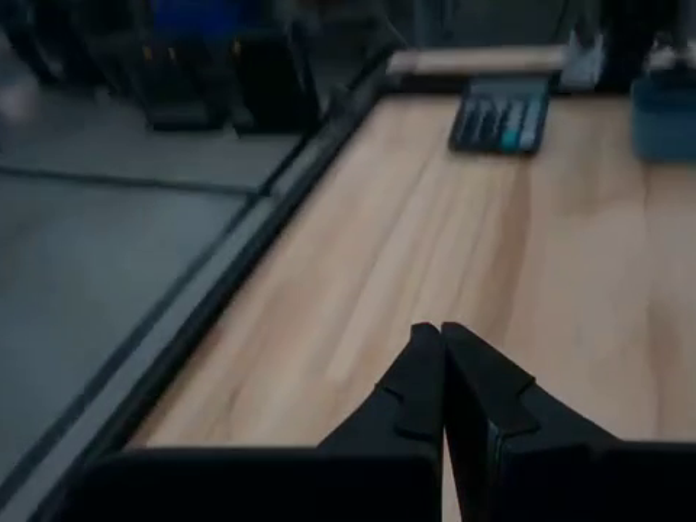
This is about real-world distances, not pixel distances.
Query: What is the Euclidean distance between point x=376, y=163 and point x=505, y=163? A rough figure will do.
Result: About 7 in.
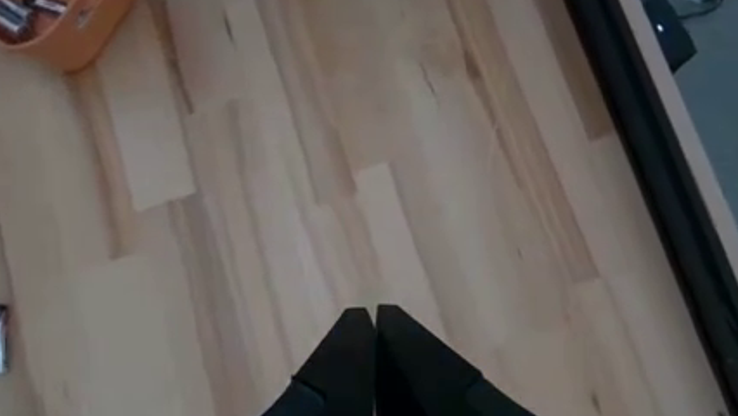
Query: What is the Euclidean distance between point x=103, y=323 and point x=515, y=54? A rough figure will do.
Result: About 12 in.
